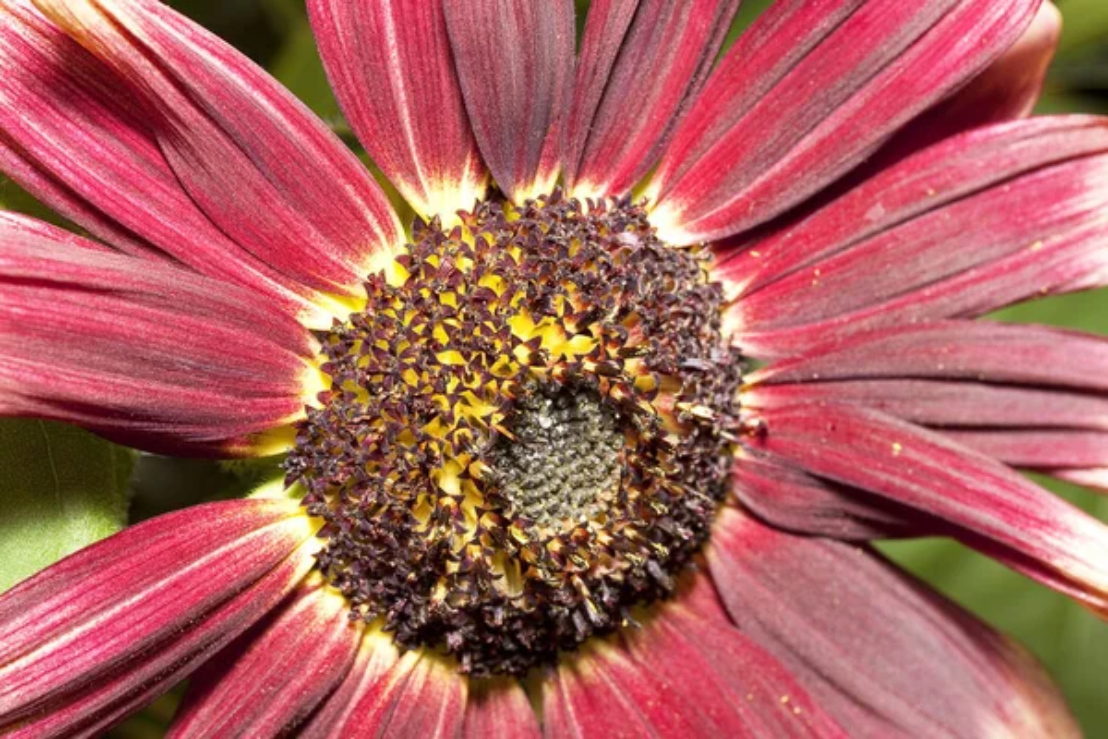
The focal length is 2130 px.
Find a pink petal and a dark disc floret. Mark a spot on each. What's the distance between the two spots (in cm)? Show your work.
Pink petal: at (818, 503), depth: about 20.0 cm
Dark disc floret: at (519, 431), depth: about 19.0 cm
Gap in the image plane: about 2.9 cm
Depth gap = 20.0 - 19.0 = 1.0 cm
Straight-line distance = sqrt(gap in the image plane^2 + depth gap^2) = sqrt(2.9^2 + 1.0^2) = 3.1 cm
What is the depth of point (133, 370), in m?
0.171
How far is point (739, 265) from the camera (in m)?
0.204
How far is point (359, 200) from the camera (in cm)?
18.7
